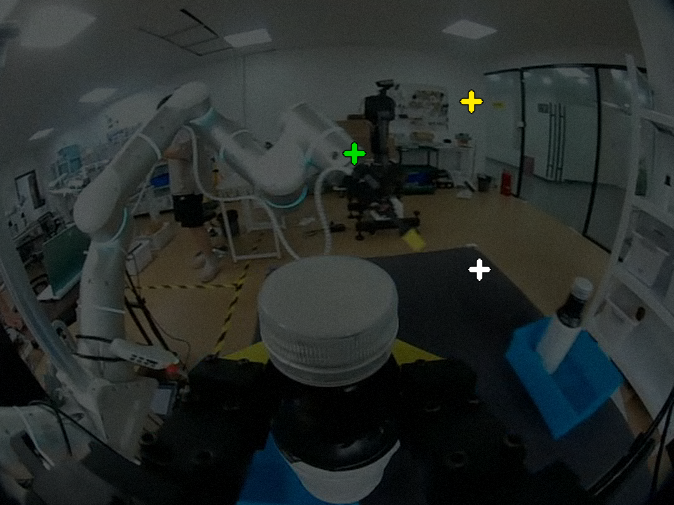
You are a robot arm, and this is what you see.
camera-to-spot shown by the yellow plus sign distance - 3.9 m
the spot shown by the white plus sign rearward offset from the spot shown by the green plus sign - 0.2 m
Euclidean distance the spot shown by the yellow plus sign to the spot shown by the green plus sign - 5.0 m
